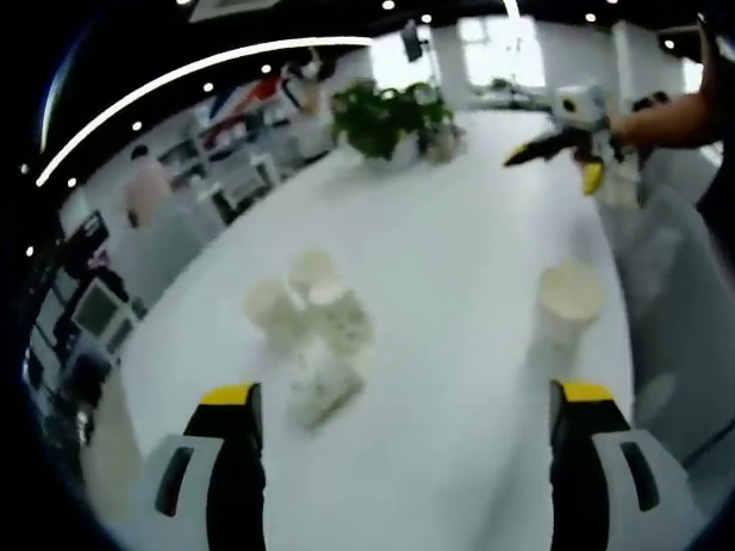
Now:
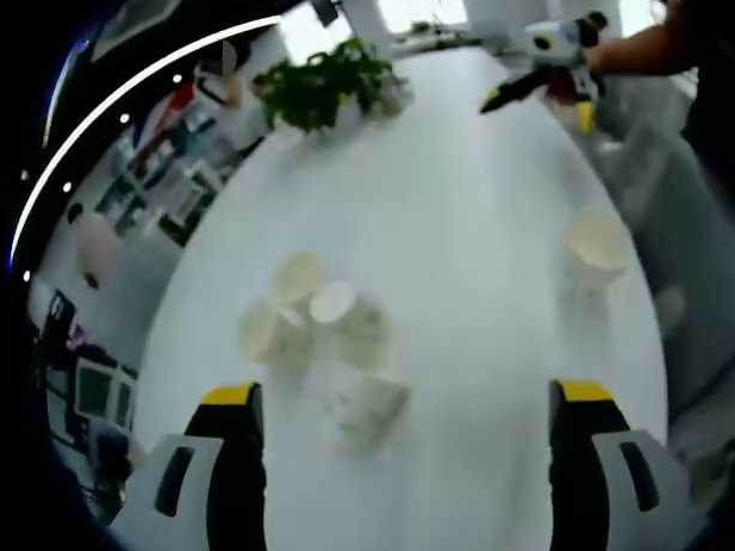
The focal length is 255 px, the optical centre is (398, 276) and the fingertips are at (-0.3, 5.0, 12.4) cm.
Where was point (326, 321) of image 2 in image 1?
[316, 304]
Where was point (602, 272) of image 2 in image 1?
[563, 322]
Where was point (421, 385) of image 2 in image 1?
[376, 384]
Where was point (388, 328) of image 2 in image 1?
[371, 330]
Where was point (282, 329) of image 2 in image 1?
[283, 302]
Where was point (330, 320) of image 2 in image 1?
[319, 304]
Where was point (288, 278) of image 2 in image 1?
[303, 265]
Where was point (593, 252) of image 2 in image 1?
[562, 302]
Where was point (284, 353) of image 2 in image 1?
[277, 322]
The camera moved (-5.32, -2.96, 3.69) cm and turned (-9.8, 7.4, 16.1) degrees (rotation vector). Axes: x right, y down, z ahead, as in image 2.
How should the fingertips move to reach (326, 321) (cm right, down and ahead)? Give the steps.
Same point in image 1: (316, 304)
Lens distortion: small
With the camera's turn undone = (316, 304) rotated by (9.8, -7.4, -16.1) degrees = (285, 288)
Parallax in x = 285 − 326 = -41 px
Pixels from centre = 285 − 398 = -113 px
Depth = (focal length × move right − pixels from centre × move ahead) ÷ parallax = (255 × (-5.32) − (-113) × 3.69) ÷ (-41) = (-1356.6 − (-416.97)) ÷ (-41) = -939.63 ÷ (-41) = 22.9 cm
Right of the camera ≈ -6.7 cm
Down from the camera ≈ 4.2 cm
Offset = (right, down, depth) − fingertips = (-6.7, 4.2, 22.9) − (-0.3, 5.0, 12.4) = (-6.4, -0.8, 10.5) cm
Between the fingers? no
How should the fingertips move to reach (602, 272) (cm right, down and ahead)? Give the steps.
Same point in image 1: (563, 322)
Lens distortion: too large to triangulate
Depth ≈ 16.2 cm
Right of the camera ≈ 17.0 cm
Down from the camera ≈ -0.4 cm
Offset = (right, down, depth) − fingertips = (17.0, -0.4, 16.2) − (-0.3, 5.0, 12.4) = (17.3, -5.4, 3.8) cm
Between the fingers? no
